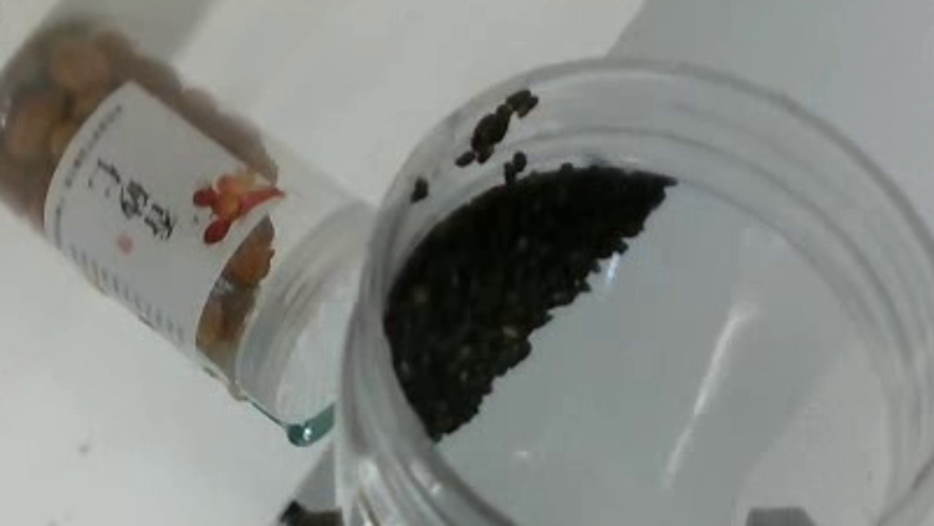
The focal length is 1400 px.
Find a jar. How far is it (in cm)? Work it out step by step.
Position in the image: (178, 205)
Edge pixels: (123, 304), (259, 132)
Size in the image = sqrt((259 - 123)^2 + (304 - 132)^2) = 219 px
True size ≈ 6.2 cm
Distance from the camera = focal length * true size / size in the image = 1400 * 6.2 / 219 = 39.6 cm
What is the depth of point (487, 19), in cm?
65.9
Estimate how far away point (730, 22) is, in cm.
111.2
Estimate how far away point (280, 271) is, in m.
0.368
